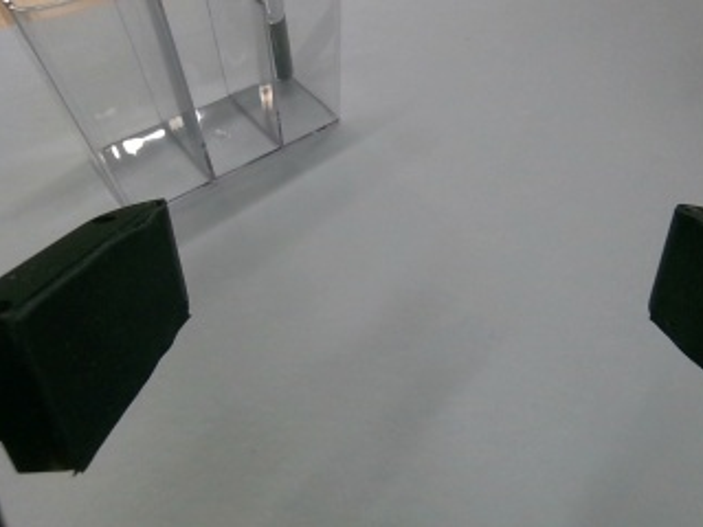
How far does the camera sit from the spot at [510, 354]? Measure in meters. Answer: 0.198 meters
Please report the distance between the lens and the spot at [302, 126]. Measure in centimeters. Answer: 26.5 centimeters
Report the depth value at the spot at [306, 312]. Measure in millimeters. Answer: 210 millimeters
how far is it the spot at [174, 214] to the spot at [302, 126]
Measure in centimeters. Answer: 8.2 centimeters
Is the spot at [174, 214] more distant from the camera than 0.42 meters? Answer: no
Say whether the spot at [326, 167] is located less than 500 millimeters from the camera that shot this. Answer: yes
